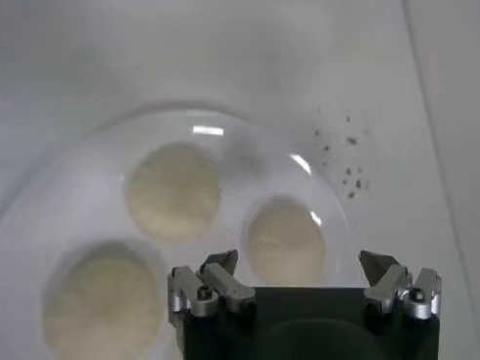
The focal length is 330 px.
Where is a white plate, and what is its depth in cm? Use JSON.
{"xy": [67, 216], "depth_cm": 25.9}
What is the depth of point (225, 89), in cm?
35.7
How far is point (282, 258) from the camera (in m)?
0.327
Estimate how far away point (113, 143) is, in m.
0.279
